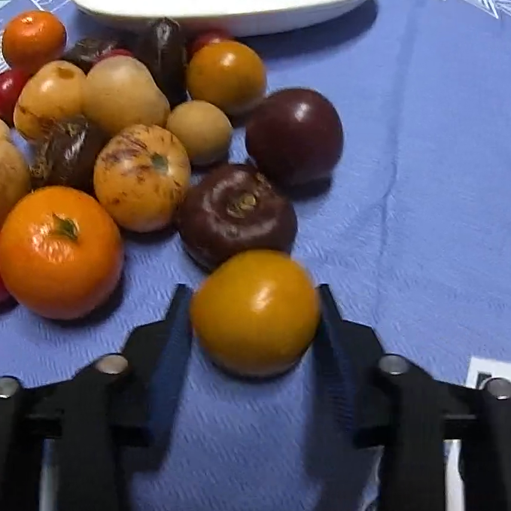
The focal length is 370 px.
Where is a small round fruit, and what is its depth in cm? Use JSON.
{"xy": [255, 312], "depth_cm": 9.3}
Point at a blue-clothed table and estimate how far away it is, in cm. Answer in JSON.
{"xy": [496, 170], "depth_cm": 16.1}
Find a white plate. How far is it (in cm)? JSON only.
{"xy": [317, 9], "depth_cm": 18.7}
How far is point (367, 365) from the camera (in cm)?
7.8
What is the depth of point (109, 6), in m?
0.248
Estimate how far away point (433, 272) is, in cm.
13.1
